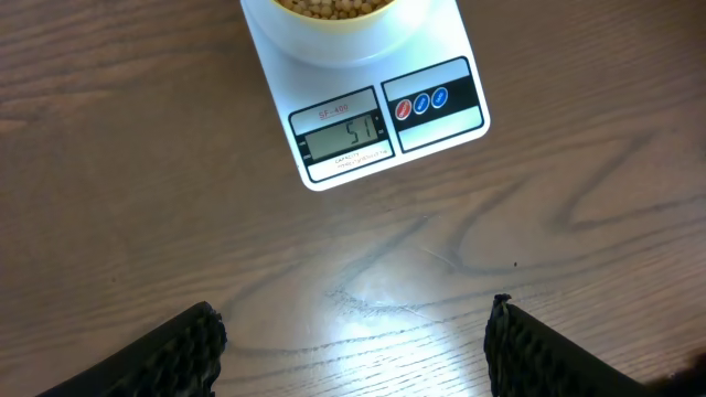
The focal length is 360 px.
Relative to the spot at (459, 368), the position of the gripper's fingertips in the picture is higher.
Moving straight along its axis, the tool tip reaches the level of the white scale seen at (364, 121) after 19.8cm.
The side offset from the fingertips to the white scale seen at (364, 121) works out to 0.7cm to the right.
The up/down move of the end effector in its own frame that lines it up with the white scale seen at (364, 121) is 0.6cm up.
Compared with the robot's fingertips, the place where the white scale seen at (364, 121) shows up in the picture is higher.
